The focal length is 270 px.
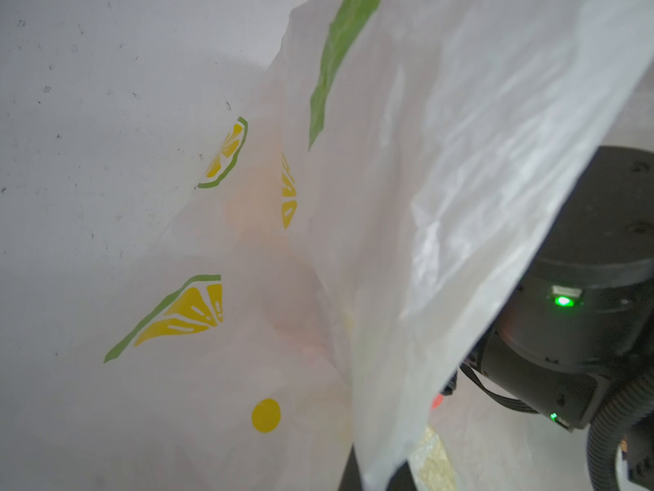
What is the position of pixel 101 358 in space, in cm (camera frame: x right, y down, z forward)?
(-14.7, 7.0, 19.3)

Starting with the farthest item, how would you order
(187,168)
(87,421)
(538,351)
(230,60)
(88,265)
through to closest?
(230,60)
(187,168)
(88,265)
(87,421)
(538,351)

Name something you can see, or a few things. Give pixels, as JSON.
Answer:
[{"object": "plastic bag", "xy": [456, 149]}]

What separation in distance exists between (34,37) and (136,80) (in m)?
0.08

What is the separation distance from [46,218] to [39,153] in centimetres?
5.3

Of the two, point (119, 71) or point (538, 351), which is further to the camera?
point (119, 71)

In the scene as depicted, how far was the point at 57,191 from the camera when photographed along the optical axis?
228mm

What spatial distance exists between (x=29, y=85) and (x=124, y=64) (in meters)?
0.07

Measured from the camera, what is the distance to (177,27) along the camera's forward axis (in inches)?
12.84

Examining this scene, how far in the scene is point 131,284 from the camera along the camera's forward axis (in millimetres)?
216

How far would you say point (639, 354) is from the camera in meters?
0.08

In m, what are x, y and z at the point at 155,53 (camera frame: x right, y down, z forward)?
(-0.173, -0.182, 0.303)

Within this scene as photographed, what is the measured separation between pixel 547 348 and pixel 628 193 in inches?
2.16

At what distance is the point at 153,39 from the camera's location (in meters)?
0.31

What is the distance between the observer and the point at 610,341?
0.271 ft

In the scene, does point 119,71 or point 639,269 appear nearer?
point 639,269

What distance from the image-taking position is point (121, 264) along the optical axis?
0.22 meters

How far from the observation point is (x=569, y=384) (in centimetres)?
10.1
